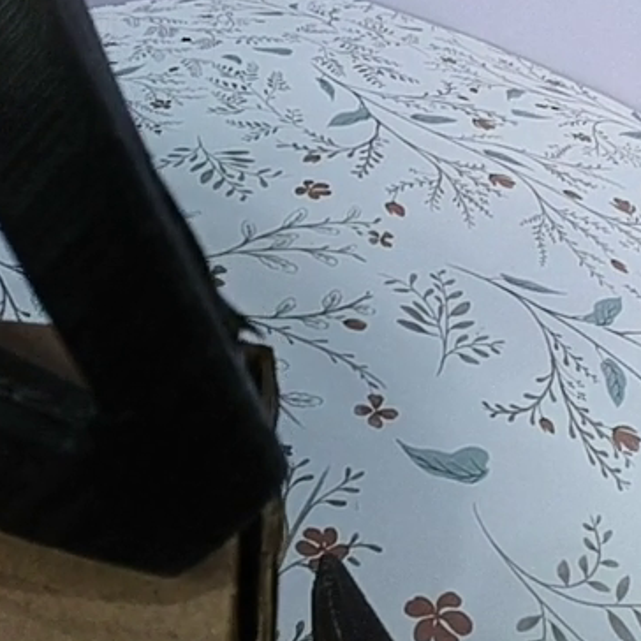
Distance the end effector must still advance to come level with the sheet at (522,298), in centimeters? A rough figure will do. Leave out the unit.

13

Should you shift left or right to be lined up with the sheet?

right

